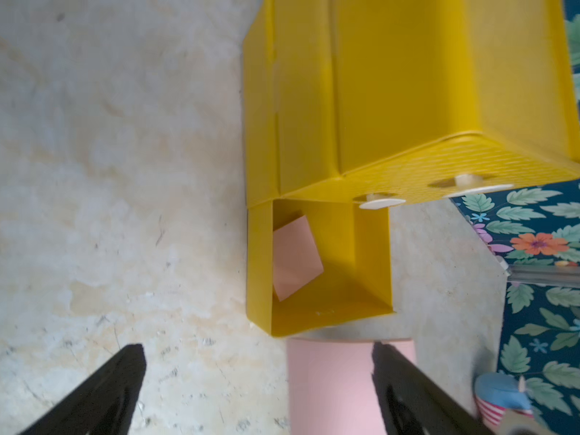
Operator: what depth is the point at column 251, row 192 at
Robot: It's 10.8 in away.
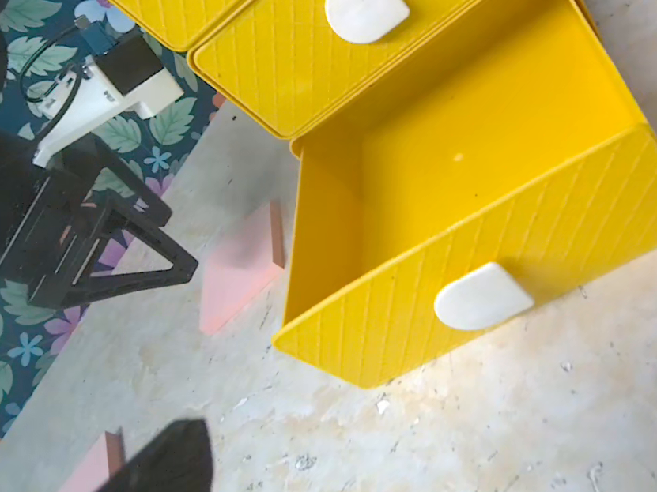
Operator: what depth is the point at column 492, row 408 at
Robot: It's 9.3 in away.
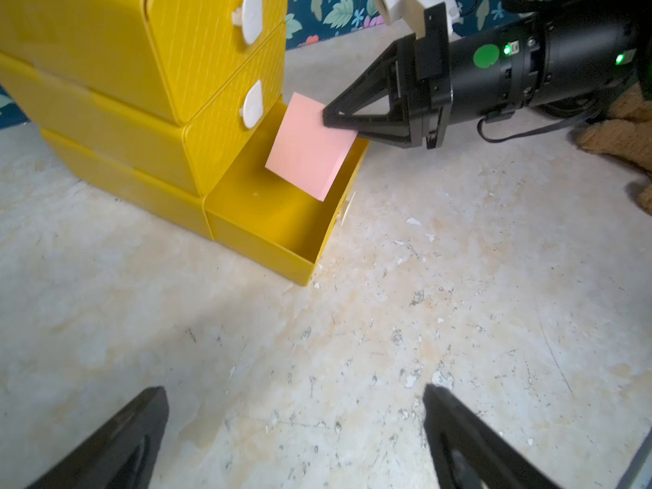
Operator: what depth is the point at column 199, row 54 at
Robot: It's 6.8 in away.
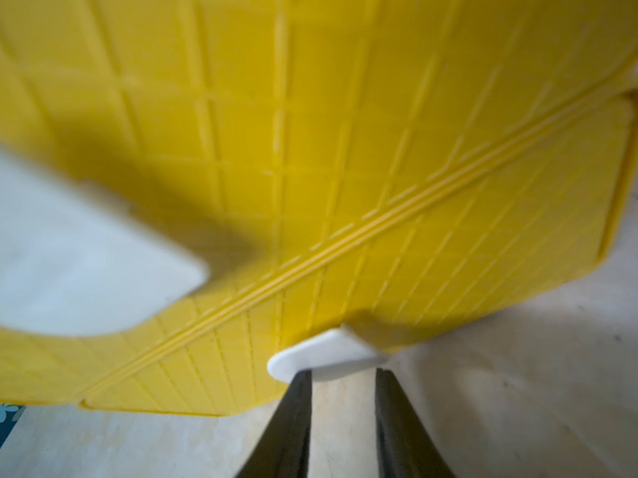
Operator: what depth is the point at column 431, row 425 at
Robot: It's 3.9 in away.
